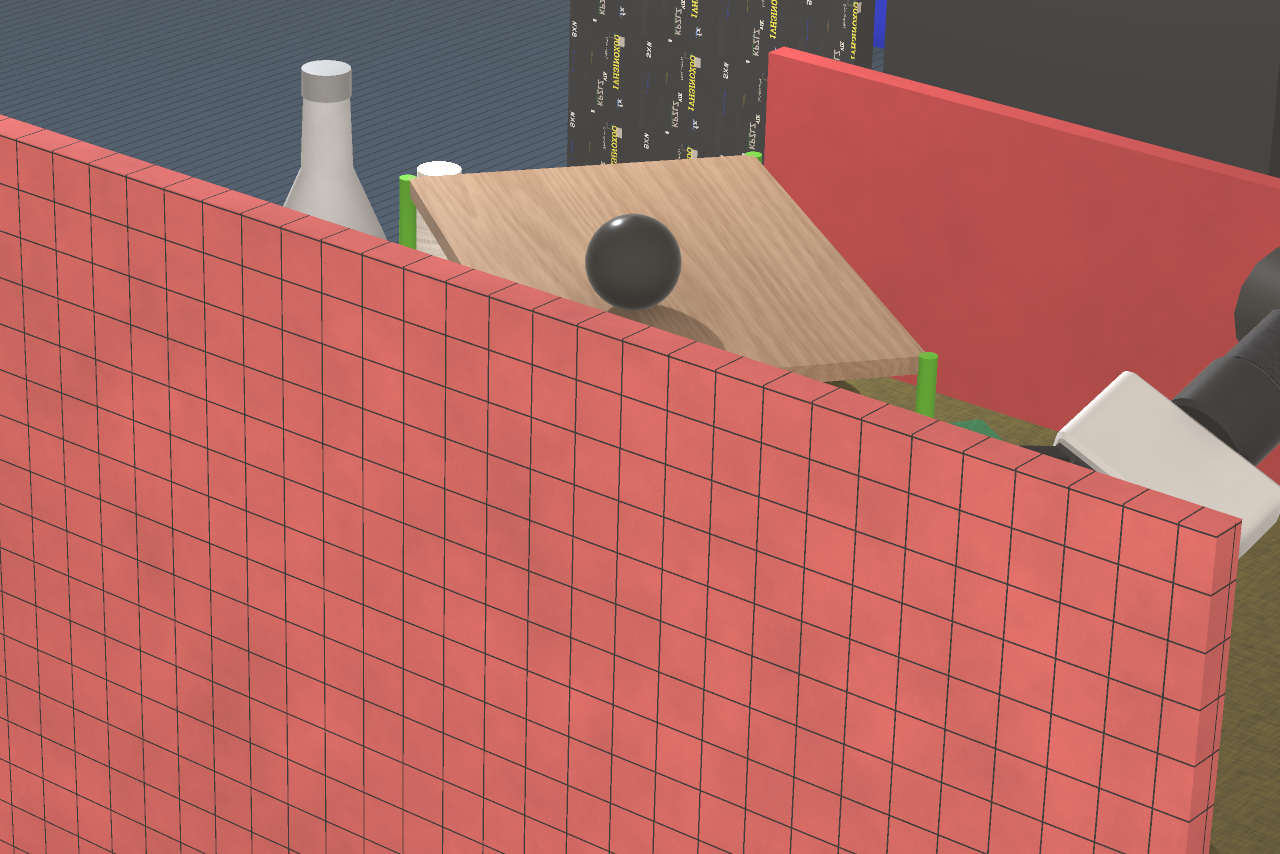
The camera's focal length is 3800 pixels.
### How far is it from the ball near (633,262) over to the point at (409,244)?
It comes to 29 cm.

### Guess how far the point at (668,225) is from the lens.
I'd say 236 cm.

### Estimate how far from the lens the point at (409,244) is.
244 cm or so.

